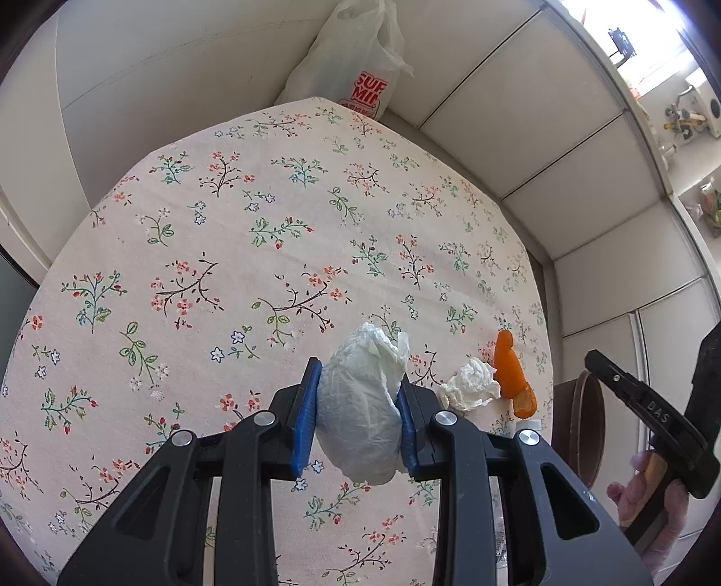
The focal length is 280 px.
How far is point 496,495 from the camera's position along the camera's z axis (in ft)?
0.50

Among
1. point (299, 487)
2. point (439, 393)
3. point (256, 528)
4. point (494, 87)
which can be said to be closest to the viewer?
point (256, 528)

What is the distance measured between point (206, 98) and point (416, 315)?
1.628ft

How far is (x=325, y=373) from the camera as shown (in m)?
0.11

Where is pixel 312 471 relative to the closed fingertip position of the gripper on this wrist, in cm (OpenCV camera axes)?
(-3.0, 8.5, 3.4)

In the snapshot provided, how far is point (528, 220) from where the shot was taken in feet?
3.01

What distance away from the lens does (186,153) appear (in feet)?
0.66

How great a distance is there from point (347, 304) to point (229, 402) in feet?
0.39

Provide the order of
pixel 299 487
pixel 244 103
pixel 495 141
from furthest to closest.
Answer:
pixel 495 141 > pixel 244 103 > pixel 299 487

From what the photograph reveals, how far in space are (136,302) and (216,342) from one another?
6.5 cm

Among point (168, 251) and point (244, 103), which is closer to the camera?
point (168, 251)

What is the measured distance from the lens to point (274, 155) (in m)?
0.25

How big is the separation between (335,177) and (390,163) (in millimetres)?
100

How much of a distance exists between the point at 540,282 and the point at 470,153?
0.64 metres

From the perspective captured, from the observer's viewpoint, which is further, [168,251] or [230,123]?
[230,123]

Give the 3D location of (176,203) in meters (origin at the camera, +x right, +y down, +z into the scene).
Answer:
(-0.145, -0.077, 0.181)

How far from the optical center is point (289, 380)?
0.18 metres

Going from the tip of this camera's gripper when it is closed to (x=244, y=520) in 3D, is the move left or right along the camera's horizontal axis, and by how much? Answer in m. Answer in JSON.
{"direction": "left", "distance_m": 0.022}

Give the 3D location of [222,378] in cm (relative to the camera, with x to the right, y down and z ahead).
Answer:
(-8.7, 5.2, 16.0)

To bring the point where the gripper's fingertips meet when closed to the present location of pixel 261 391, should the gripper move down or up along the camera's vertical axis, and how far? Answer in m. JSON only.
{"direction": "down", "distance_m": 0.027}

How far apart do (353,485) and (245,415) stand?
0.309 feet

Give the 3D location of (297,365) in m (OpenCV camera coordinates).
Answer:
(-0.041, 0.047, 0.189)

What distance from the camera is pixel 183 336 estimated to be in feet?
0.51

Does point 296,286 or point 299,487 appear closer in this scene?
point 299,487

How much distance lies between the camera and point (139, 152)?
0.913 feet

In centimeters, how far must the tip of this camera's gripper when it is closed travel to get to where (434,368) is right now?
14.0

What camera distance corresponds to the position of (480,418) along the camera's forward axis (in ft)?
0.83
